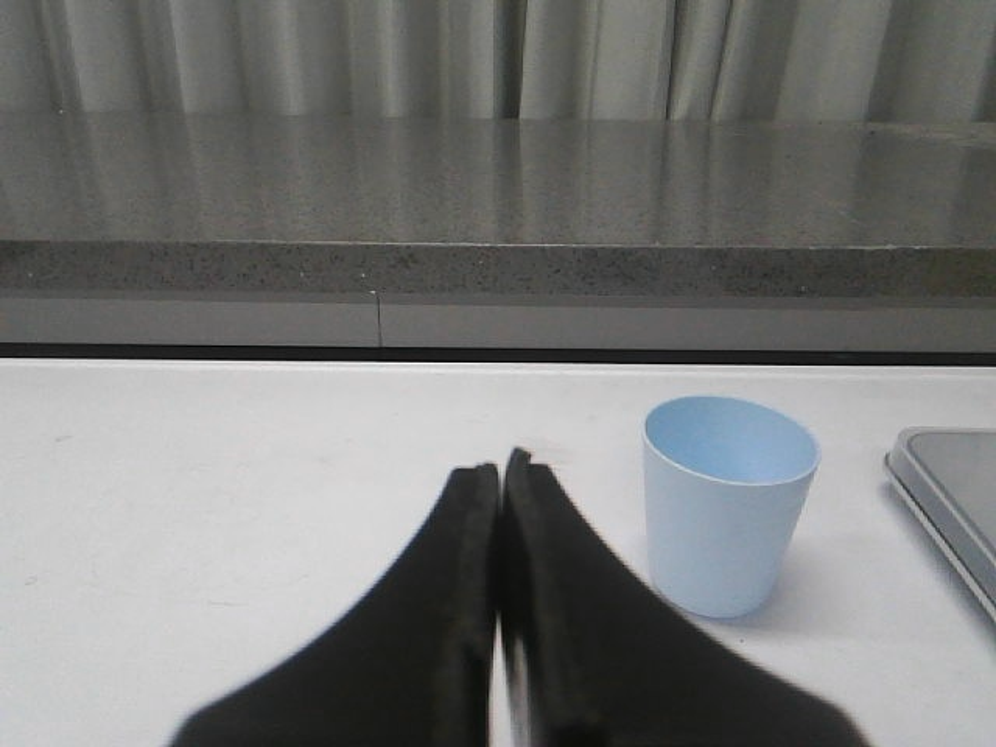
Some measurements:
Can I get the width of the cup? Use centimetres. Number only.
6.8
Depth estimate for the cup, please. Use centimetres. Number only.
31.7
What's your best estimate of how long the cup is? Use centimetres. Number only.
10.3
